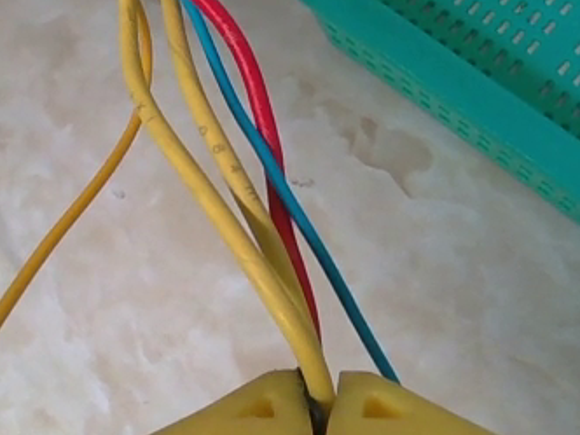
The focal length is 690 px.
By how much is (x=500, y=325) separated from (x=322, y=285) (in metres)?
0.078

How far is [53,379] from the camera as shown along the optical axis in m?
0.298

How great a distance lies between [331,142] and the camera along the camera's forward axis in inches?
12.76

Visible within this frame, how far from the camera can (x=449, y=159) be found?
31.8cm

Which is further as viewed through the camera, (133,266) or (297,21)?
(297,21)

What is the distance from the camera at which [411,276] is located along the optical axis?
0.303 meters

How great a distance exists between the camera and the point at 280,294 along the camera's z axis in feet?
0.302

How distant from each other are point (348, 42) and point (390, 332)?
0.131m

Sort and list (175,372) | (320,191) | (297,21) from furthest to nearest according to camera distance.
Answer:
1. (297,21)
2. (320,191)
3. (175,372)

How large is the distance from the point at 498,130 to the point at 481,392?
0.126 meters

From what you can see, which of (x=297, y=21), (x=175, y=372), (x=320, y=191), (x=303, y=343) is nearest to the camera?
(x=303, y=343)

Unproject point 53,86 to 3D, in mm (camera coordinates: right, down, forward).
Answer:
(-117, -65, 341)

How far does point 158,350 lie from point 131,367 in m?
0.013

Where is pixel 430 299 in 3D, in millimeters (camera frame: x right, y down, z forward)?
(61, 35, 300)

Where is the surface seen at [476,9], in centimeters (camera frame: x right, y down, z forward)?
(9.5, -10.6, 33.9)

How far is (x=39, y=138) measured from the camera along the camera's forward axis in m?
0.333

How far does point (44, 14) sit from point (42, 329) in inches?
6.41

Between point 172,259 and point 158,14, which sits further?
point 158,14

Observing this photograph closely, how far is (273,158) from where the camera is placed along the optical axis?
109 millimetres

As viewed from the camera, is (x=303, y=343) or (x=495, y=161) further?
(x=495, y=161)

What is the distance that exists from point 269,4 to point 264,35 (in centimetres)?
1.9

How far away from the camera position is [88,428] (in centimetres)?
29.2

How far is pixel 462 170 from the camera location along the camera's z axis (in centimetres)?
31.7
